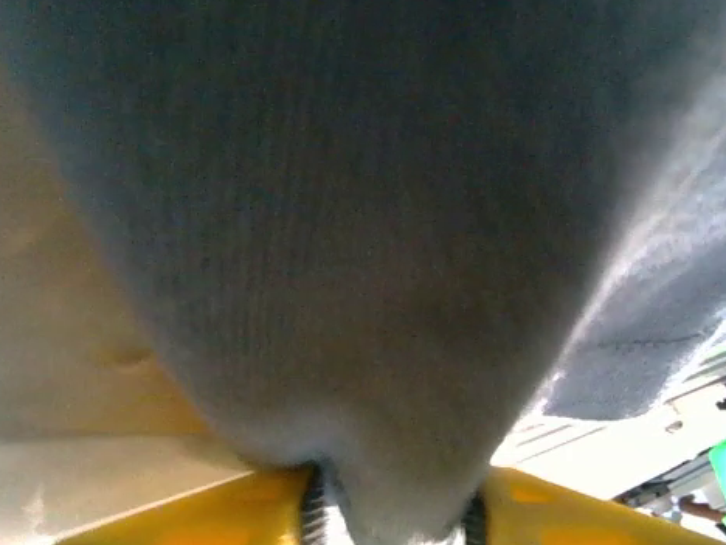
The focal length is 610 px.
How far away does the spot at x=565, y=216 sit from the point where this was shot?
77 mm
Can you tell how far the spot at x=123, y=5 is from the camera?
47 mm
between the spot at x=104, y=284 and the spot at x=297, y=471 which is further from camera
the spot at x=297, y=471
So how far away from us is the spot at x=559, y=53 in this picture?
62 mm
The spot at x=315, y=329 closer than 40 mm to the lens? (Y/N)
N
